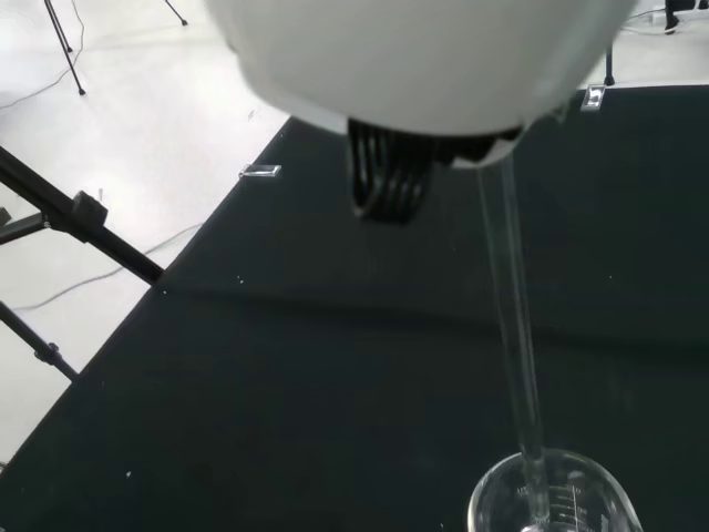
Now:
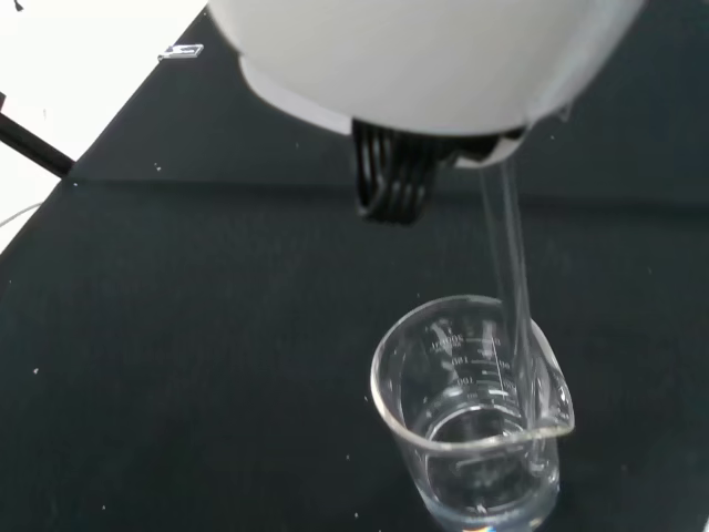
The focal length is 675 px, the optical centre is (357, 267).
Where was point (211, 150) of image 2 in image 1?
[289, 267]
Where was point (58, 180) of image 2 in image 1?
[148, 287]
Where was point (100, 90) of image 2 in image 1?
[154, 174]
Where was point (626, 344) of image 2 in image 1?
[688, 488]
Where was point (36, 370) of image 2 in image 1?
[128, 473]
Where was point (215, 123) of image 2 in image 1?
[293, 241]
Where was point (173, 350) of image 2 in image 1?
[257, 462]
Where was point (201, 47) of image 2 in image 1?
[278, 167]
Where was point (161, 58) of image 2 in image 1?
[241, 175]
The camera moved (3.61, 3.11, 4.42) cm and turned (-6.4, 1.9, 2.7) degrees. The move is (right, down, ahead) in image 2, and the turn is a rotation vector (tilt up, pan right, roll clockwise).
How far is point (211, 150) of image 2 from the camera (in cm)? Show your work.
Match in image 1: (289, 267)
Lens distortion: small
Without the rotation = (289, 267) rotated by (6.4, -1.9, -2.7) degrees = (264, 195)
Parallax in x = 264 - 211 = 53 px
Pixels from centre = 264 - 357 = -93 px
Depth = (focal length * move right - pixels from centre * move ahead) / parallax = (675 * 3.61 - (-93) * 4.42) / 53 = (2436.75 - (-411.06)) / 53 = 2847.81 / 53 = 53.7 cm
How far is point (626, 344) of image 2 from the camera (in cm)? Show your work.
Match in image 1: (688, 488)
Lens distortion: small
Without the rotation = (688, 488) rotated by (6.4, -1.9, -2.7) degrees = (660, 390)
Parallax in y = 390 - 344 = 46 px
Pixels from centre = 390 - 267 = 123 px
Depth = (focal length * move down - pixels from centre * move ahead) / parallax = (675 * 3.11 - 123 * 4.42) / 46 = (2099.25 - 543.66) / 46 = 1555.59 / 46 = 33.8 cm
